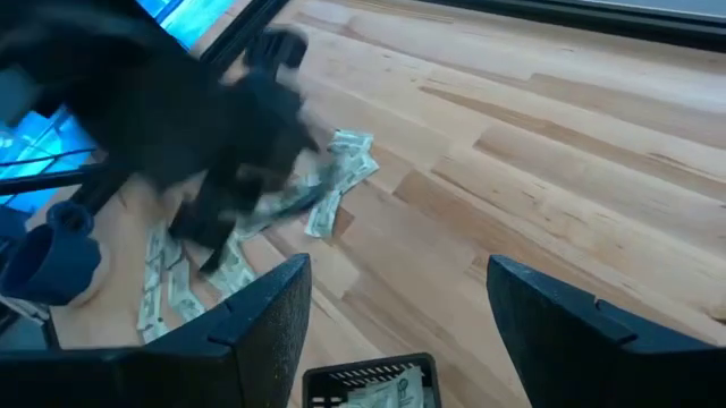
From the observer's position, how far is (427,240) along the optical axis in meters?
0.38

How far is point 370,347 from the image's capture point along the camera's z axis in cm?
35.2

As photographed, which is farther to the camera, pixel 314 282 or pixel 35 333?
pixel 35 333

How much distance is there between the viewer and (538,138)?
1.235 feet

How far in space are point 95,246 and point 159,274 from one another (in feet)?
0.47

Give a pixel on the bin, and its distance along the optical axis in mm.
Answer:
[369,372], 299 mm

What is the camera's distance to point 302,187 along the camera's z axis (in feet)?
1.56

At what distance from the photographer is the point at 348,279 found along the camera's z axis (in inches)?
15.46

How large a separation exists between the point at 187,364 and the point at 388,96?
471 millimetres

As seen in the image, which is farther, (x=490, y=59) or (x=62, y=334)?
(x=62, y=334)

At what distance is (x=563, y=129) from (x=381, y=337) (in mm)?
273

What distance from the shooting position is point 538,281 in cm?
8.6

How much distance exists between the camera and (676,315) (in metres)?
0.27

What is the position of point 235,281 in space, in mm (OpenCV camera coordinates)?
(-164, 94, 449)

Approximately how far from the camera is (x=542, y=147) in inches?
14.56

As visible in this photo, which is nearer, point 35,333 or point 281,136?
point 281,136

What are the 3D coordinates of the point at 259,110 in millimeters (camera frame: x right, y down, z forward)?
(-69, -58, 228)

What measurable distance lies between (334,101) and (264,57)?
24.6 centimetres
